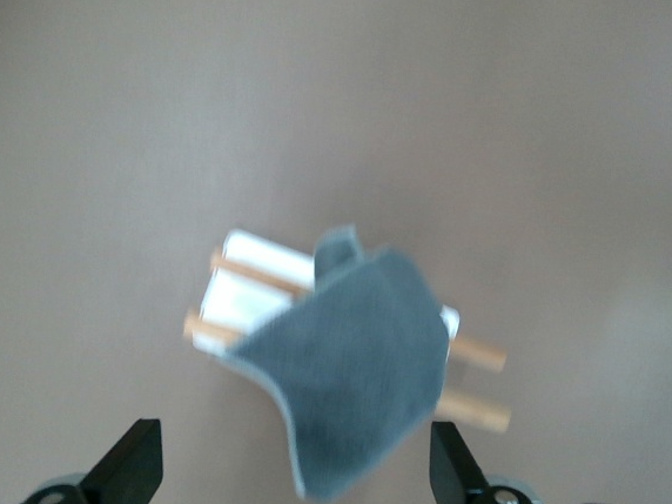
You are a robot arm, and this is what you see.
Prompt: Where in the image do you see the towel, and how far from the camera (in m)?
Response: <354, 364>, 0.276 metres

